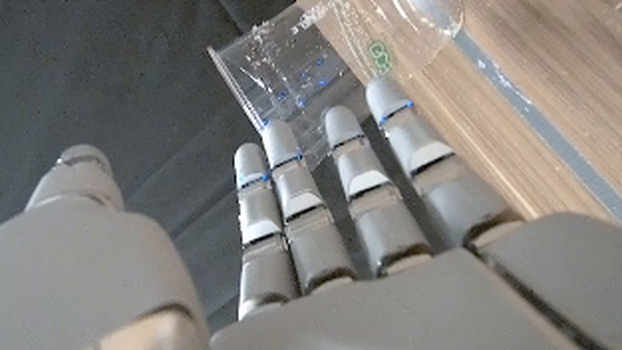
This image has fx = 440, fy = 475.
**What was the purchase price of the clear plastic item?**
The price of the item cannot be determined from the photo.

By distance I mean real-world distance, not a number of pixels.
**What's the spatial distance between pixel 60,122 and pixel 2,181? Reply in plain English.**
The vector from pixel 60,122 to pixel 2,181 has a length of 13 centimeters.

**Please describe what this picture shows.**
The picture shows a grey robotic hand with its fingers extended towards a clear plastic item with a green marking, with dark fabric on the left and a wood-grain surface on the right.

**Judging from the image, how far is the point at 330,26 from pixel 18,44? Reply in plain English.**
Straight-line distance, the point at 330,26 to pixel 18,44: 74 centimeters.

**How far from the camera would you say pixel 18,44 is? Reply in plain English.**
Pixel 18,44 is at a depth of 72 centimeters.

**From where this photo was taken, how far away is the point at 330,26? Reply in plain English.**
The z-distance from the camera to the point at 330,26 is 23 centimeters.

